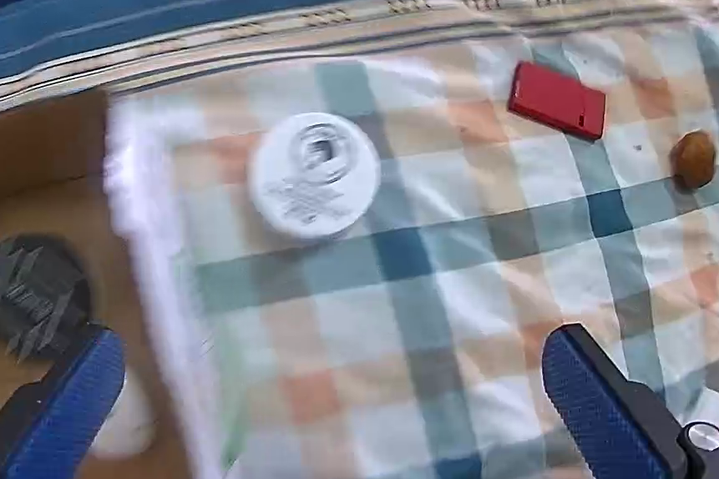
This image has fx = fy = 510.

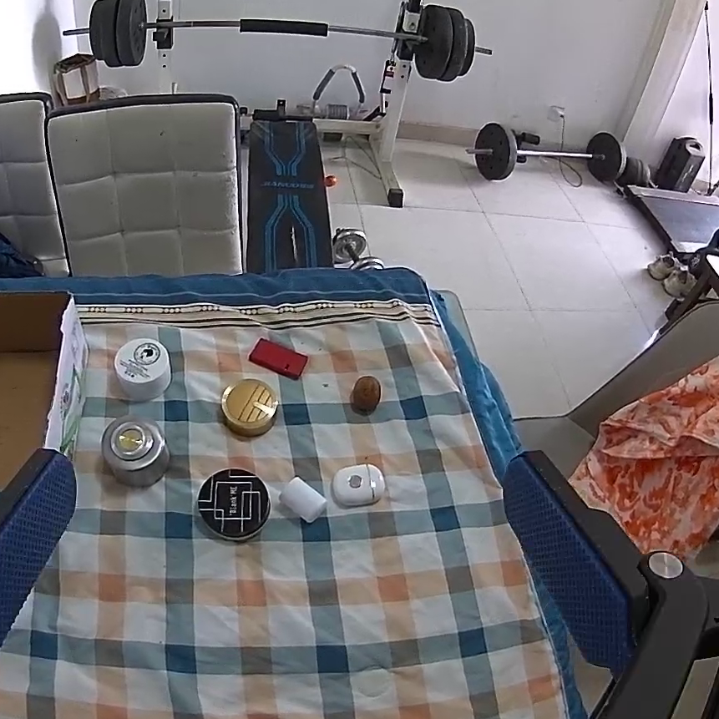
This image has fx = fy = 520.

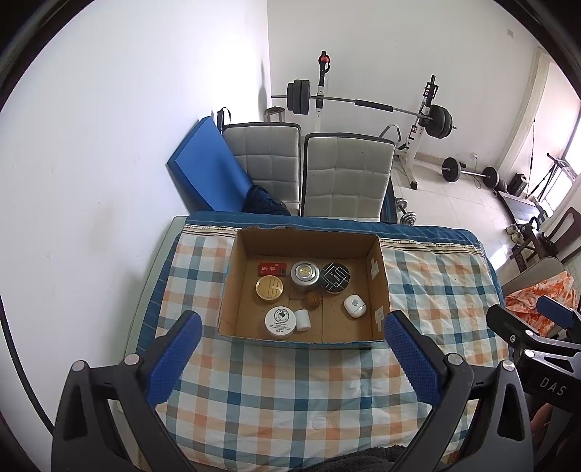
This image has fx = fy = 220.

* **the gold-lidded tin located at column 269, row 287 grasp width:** 65 millimeters
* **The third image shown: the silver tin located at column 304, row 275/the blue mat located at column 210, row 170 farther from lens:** The blue mat
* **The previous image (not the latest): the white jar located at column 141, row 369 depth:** 595 millimeters
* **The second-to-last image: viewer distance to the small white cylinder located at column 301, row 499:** 514 millimeters
